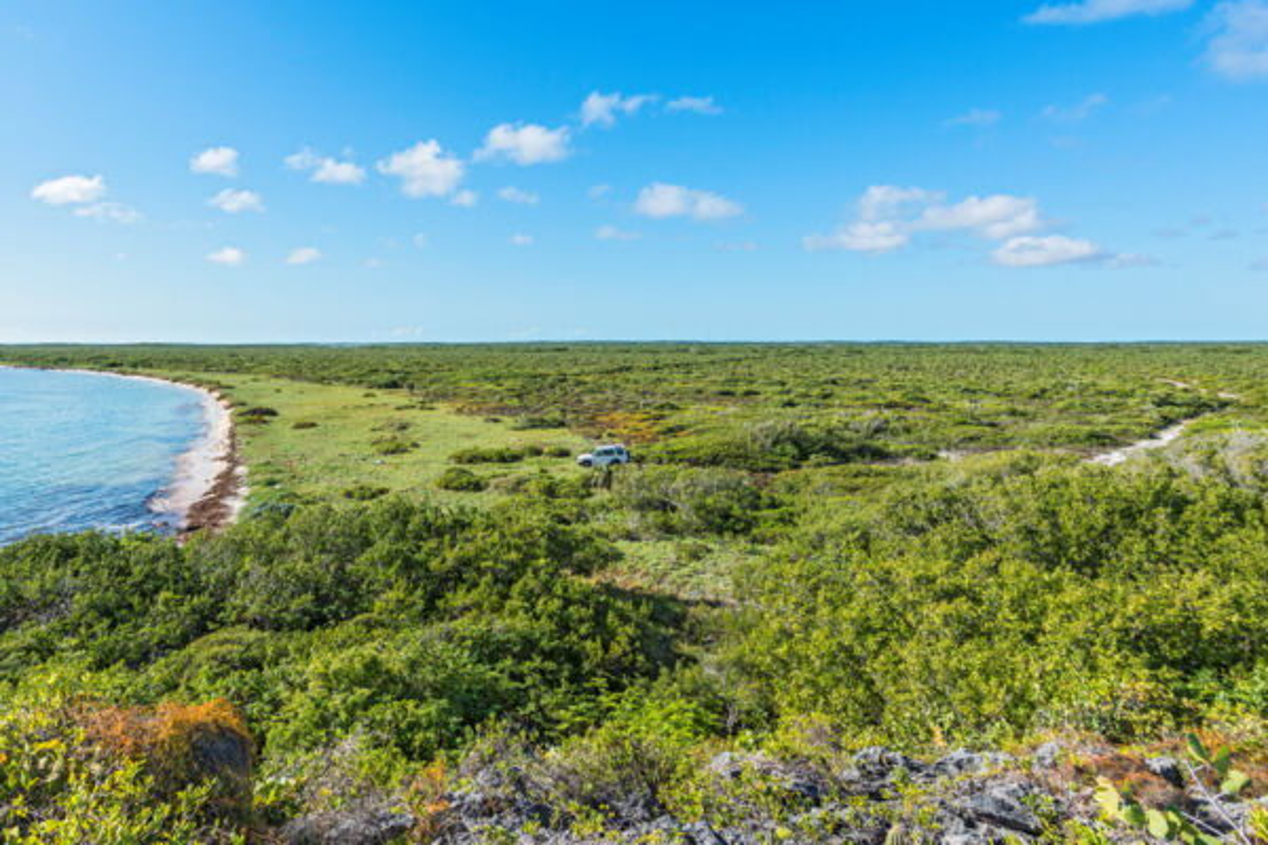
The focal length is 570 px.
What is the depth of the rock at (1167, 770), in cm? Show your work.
Edge pixels: (1145, 760), (1184, 782)
Actual size ≈ 37.9 cm
Size in pixels = sqrt((1184 - 1145)^2 + (782 - 760)^2) = 45 px
Distance = focal length * actual size / size in pixels = 570 * 37.9 / 45 = 480.1 cm
